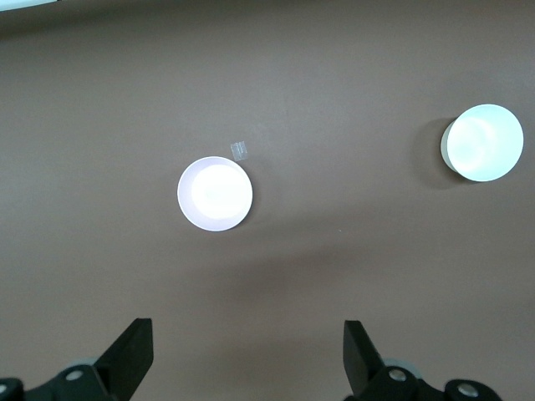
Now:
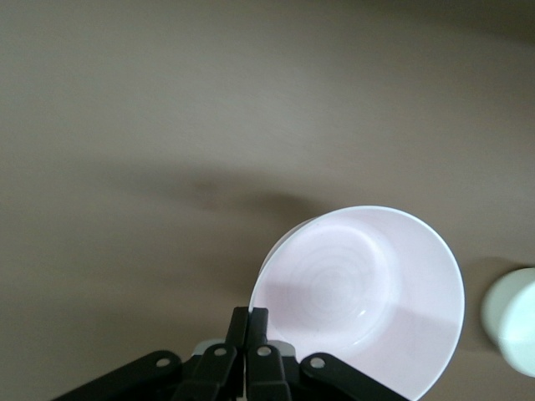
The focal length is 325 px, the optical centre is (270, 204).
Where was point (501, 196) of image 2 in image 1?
[427, 73]
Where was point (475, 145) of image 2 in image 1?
[395, 48]
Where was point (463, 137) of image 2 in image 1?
[385, 46]
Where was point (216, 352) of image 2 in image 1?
on the gripper
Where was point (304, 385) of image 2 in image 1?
on the gripper
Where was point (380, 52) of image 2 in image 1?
[311, 19]
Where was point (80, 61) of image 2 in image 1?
[151, 95]
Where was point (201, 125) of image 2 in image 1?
[225, 104]
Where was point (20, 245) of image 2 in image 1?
[151, 212]
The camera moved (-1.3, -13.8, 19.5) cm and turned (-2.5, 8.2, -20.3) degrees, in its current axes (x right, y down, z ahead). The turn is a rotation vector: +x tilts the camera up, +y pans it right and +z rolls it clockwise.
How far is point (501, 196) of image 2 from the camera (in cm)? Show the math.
Same point in image 1: (427, 73)
Lens distortion: small
Without the rotation = (427, 73) rotated by (2.5, -8.2, 20.3) degrees = (411, 118)
Shift in x = 411 − 501 = -90 px
Pixels from centre = 411 − 270 = 141 px
Depth = (focal length × move right − pixels from centre × move ahead) ÷ shift = (325 × (-1.3) − 141 × 19.5) ÷ (-90) = (-422.5 − 2749.5) ÷ (-90) = -3172 ÷ (-90) = 35.2 cm
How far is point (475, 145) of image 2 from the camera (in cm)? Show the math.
Same point in image 1: (395, 48)
Lens distortion: small
Without the rotation = (395, 48) rotated by (2.5, -8.2, 20.3) degrees = (393, 83)
Shift in x = 393 − 475 = -82 px
Pixels from centre = 393 − 270 = 123 px
Depth = (focal length × move right − pixels from centre × move ahead) ÷ shift = (325 × (-1.3) − 123 × 19.5) ÷ (-82) = (-422.5 − 2398.5) ÷ (-82) = -2821 ÷ (-82) = 34.4 cm
